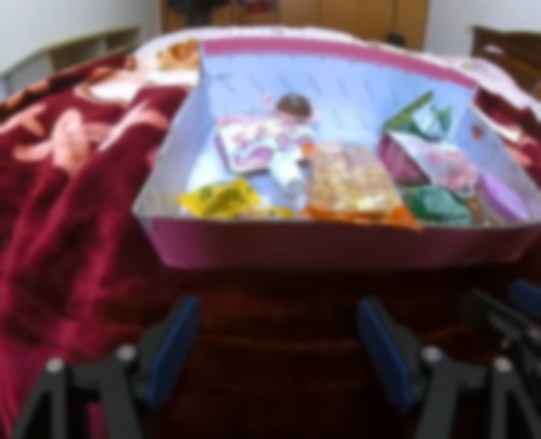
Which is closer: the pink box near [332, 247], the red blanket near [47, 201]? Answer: The pink box
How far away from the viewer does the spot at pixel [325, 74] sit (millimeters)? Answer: Approximately 214 mm
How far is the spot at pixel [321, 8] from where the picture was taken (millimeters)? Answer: Approximately 2025 mm
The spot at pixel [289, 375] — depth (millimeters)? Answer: Approximately 94 mm
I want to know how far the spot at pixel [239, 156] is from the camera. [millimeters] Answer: Approximately 182 mm
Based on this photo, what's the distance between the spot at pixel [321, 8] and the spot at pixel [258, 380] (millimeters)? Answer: Approximately 2959 mm
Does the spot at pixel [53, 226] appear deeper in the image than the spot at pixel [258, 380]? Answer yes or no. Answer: Yes
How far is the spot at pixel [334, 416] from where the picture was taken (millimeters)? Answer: Approximately 82 mm
